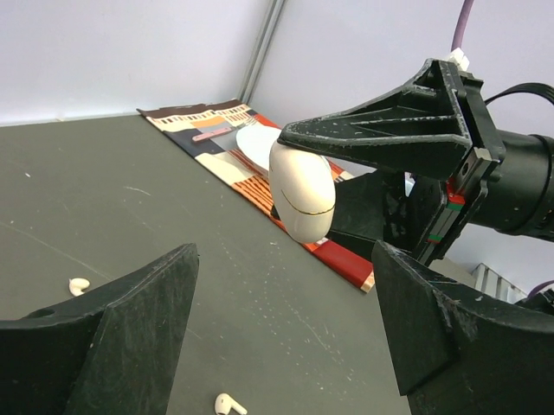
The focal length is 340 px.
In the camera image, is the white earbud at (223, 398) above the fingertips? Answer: No.
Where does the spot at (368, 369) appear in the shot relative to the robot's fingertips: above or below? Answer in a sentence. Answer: In the shot, the spot at (368, 369) is below the robot's fingertips.
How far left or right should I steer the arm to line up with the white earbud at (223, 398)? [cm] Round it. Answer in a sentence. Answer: I need to move sideways to line up with the white earbud at (223, 398), and the move is 6 cm left.
